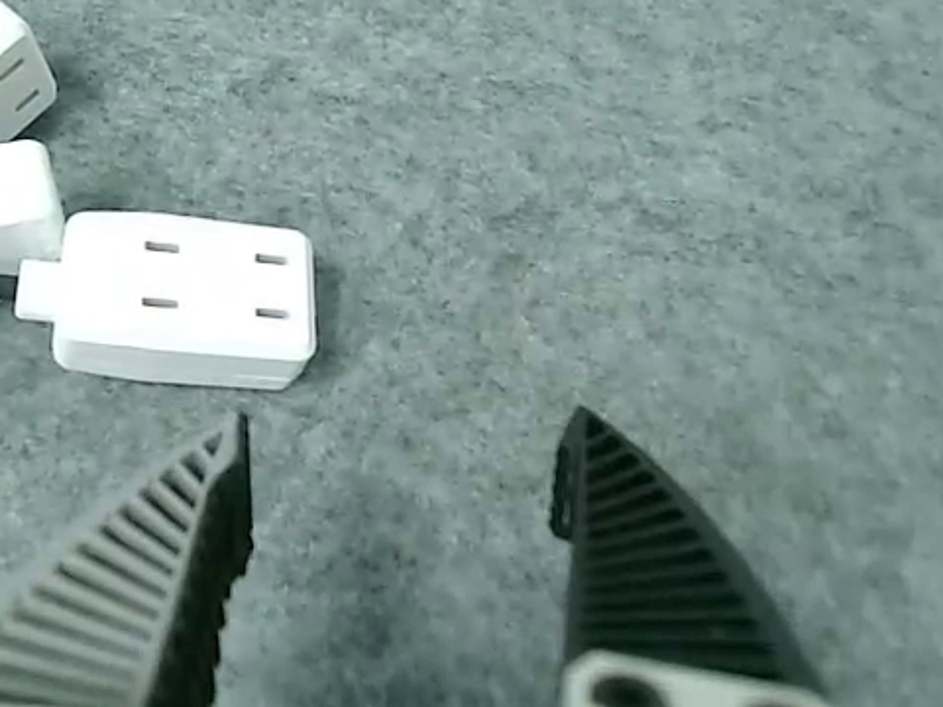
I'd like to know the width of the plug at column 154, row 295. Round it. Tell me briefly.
Close to 3 cm.
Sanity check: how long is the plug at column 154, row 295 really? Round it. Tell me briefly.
Looks like 6 cm.
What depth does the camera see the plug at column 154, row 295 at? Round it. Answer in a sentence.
The plug at column 154, row 295 sits about 17 cm away.
